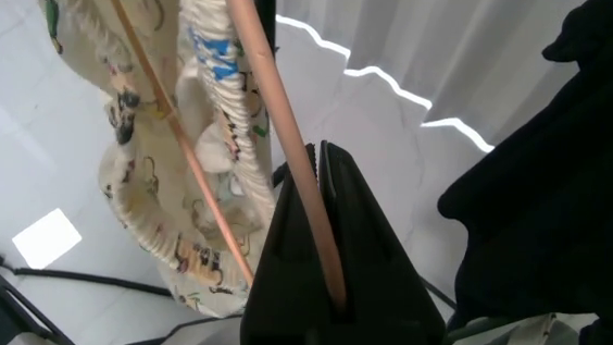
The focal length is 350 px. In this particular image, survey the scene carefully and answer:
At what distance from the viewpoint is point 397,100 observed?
5.059 feet

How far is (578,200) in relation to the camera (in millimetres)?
454

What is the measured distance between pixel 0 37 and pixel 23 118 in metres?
0.516

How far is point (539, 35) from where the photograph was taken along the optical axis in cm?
106.5

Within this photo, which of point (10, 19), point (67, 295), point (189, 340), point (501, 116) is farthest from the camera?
point (10, 19)

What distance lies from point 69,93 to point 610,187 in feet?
5.505

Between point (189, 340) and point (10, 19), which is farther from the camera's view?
point (10, 19)

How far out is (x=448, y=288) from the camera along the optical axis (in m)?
1.140

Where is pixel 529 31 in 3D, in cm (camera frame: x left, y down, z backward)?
(-67.4, -42.8, -107.5)

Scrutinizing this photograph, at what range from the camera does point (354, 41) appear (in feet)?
4.887

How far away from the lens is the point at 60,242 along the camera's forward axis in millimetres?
1095

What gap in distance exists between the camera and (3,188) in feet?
3.806

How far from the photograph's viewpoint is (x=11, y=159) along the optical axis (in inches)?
47.78

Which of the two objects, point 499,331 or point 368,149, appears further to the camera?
point 368,149

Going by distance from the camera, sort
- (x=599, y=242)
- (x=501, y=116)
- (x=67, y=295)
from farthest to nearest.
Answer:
(x=501, y=116) > (x=67, y=295) > (x=599, y=242)

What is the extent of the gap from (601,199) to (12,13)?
2.226m

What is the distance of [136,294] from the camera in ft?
3.422

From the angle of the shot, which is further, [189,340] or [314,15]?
[314,15]

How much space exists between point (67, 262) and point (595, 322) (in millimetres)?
1264

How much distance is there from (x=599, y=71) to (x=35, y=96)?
5.688 ft

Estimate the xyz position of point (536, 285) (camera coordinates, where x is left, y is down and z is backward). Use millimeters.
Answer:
(-334, 164, -528)

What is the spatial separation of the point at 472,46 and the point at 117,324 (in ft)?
4.674

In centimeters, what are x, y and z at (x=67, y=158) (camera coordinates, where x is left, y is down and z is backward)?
(87.4, -5.2, -124.0)
